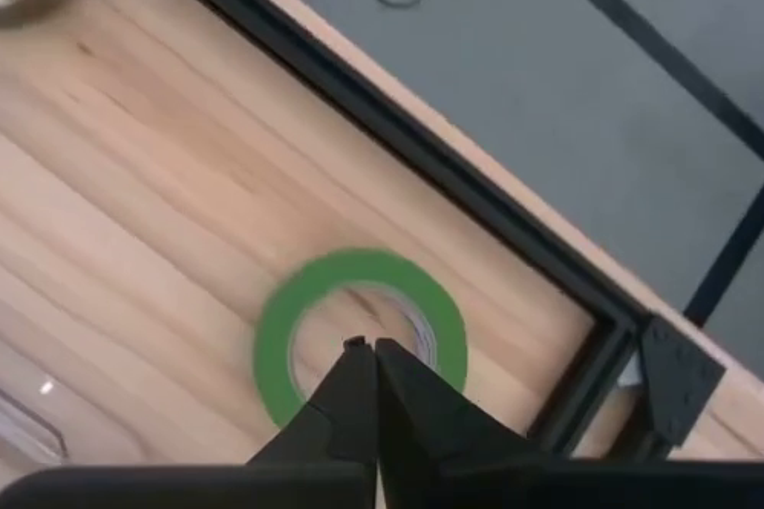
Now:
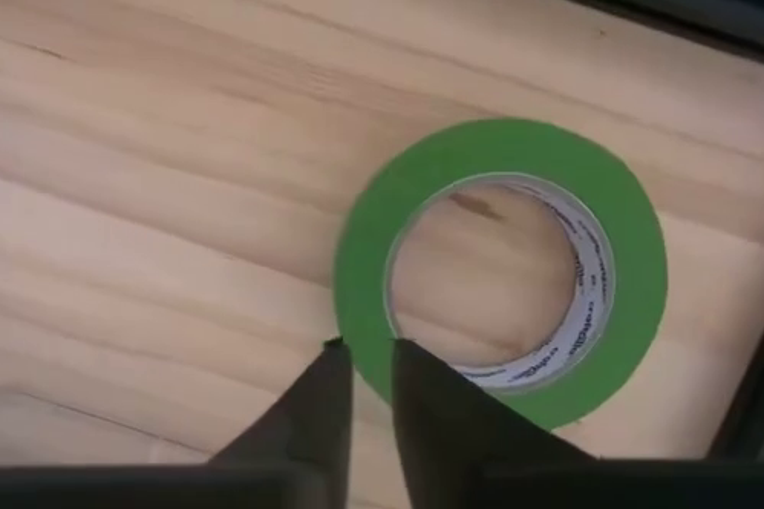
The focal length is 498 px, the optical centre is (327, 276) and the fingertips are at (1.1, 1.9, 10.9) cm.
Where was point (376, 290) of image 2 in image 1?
[284, 339]
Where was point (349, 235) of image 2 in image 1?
[278, 296]
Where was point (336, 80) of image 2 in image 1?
[302, 195]
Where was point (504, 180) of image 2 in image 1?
[385, 291]
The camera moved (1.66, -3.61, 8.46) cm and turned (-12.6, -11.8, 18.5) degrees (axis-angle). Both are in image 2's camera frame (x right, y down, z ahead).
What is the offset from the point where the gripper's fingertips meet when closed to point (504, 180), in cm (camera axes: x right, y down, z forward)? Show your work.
In image 1: (385, 291)
Lens distortion: small
Without the rotation = (385, 291) rotated by (12.6, 11.8, -18.5) degrees = (478, 142)
Parallax in y = 142 − 180 = -38 px
Pixels from centre = 142 − 276 = -134 px
Depth = (focal length × move down − pixels from centre × move ahead) ÷ parallax = (498 × (-3.61) − (-134) × 8.46) ÷ (-38) = (-1797.78 − (-1133.64)) ÷ (-38) = -664.14 ÷ (-38) = 17.5 cm
Right of the camera = (x − centre x) × depth ÷ focal length = (504 − 327) × 17.5 ÷ 498 = 6.2 cm
Down from the camera = (y − centre y) × depth ÷ focal length = (180 − 276) × 17.5 ÷ 498 = -3.4 cm
From the fingertips = (right, down, depth) − fingertips = (6.2, -3.4, 17.5) − (1.1, 1.9, 10.9) = (5.1, -5.3, 6.6) cm
If I closed now, would that point be between the fingertips? no
